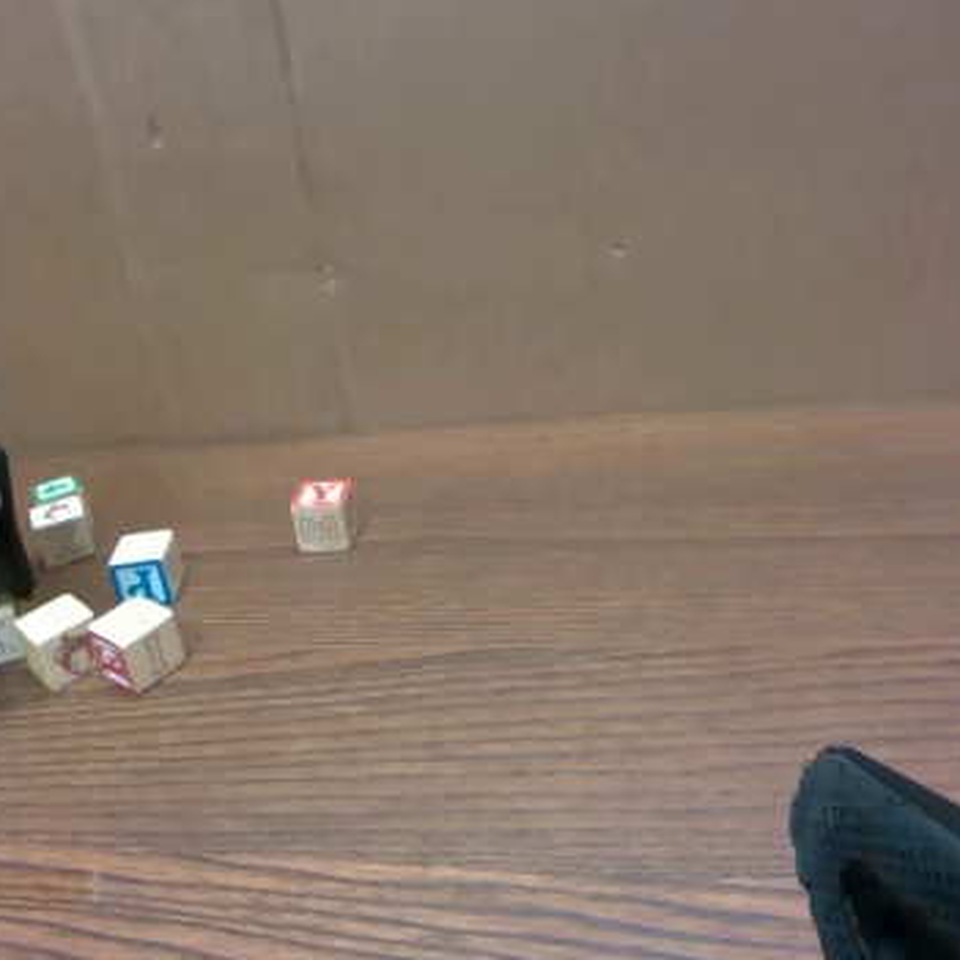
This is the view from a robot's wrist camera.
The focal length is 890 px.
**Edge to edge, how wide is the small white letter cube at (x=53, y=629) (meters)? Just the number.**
0.033

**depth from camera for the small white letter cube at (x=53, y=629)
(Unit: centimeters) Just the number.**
42.5

